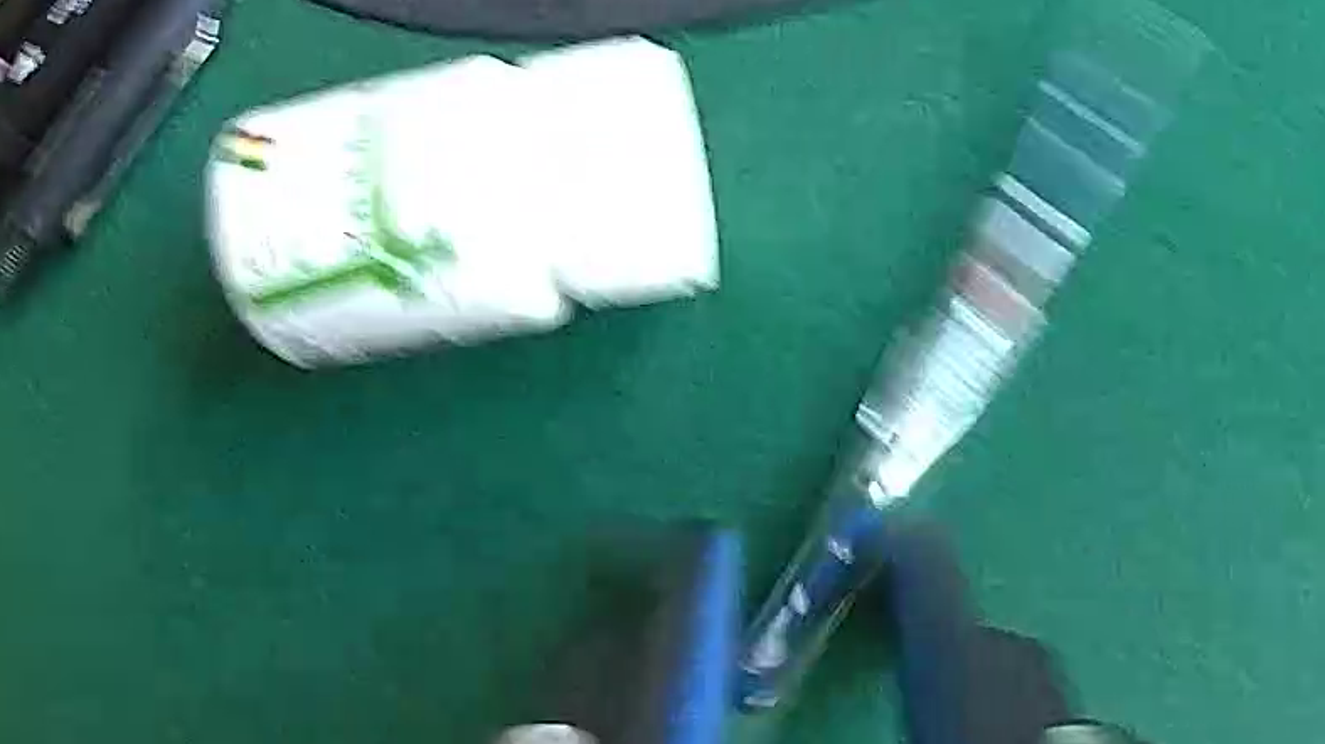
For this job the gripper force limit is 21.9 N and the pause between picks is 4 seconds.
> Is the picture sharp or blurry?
Blurry from motion
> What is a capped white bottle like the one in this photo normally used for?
It is normally used to store things such as pills or supplements.
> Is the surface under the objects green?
Yes, it is green
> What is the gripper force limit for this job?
The gripper force limit is 21.9 N.
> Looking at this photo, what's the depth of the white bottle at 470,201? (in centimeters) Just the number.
11.2
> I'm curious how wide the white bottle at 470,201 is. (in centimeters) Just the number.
3.4
